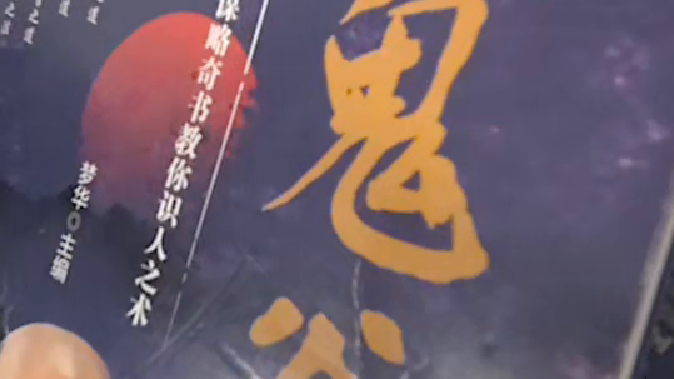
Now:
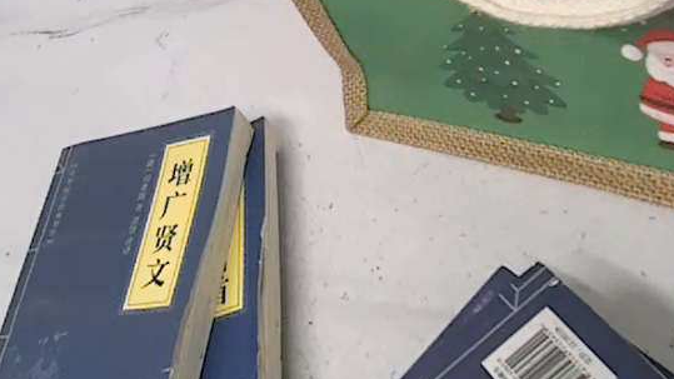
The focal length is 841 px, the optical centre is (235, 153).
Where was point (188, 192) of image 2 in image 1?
out of view
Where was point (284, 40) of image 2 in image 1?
out of view
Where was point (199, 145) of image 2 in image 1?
out of view
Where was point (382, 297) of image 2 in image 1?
out of view
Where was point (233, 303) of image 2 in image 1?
out of view
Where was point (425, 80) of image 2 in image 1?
out of view
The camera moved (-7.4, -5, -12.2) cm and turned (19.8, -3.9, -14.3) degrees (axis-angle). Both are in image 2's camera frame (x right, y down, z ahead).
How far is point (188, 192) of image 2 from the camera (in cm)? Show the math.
Same point in image 1: out of view, so can't triangulate
Depth ≈ 43.1 cm
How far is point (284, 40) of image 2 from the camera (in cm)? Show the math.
Same point in image 1: out of view, so can't triangulate
Depth ≈ 51.5 cm
